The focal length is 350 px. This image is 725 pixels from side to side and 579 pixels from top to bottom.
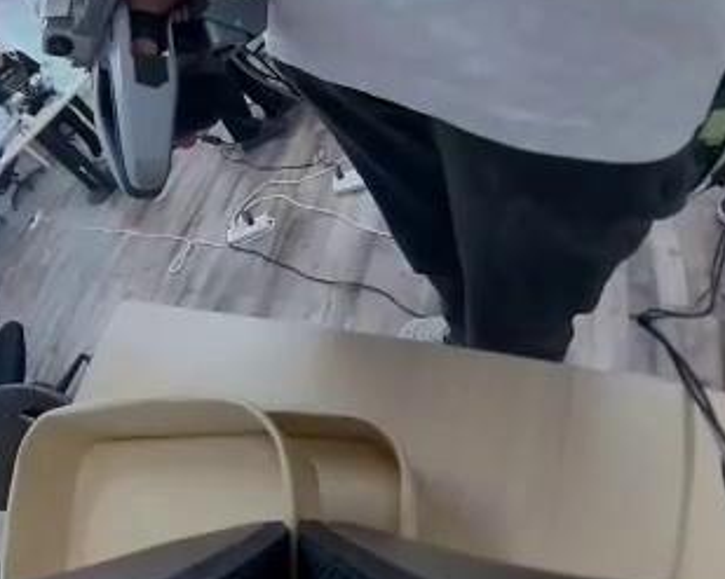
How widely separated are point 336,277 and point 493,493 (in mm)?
1095

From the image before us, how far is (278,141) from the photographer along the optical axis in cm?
174.4

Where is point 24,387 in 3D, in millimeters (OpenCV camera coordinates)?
(-713, 192, 519)

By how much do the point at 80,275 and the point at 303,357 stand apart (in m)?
2.28

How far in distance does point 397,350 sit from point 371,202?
1.20 metres

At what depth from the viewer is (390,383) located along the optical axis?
0.21 metres

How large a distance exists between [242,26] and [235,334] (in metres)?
0.21

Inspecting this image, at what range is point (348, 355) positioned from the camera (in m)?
0.23

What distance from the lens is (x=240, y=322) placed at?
266 mm

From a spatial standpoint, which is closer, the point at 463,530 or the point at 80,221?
the point at 463,530

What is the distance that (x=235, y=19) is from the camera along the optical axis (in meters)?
0.18

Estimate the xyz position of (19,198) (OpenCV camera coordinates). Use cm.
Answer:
(-406.5, -131.6, 307.6)

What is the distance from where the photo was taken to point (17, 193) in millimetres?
3147

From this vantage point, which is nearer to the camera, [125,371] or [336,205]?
[125,371]

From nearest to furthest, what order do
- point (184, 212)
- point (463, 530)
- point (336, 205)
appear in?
1. point (463, 530)
2. point (336, 205)
3. point (184, 212)

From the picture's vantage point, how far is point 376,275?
1.20 meters

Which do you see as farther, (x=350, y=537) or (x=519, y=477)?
(x=519, y=477)

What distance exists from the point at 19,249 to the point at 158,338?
11.912 ft

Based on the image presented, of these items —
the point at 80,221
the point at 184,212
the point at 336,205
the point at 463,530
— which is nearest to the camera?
the point at 463,530

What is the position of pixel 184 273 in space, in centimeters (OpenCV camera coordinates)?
(-80.2, -9.3, 147.7)

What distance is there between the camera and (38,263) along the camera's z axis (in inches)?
81.43

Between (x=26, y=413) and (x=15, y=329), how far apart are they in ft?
2.05

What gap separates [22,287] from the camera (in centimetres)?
201.4
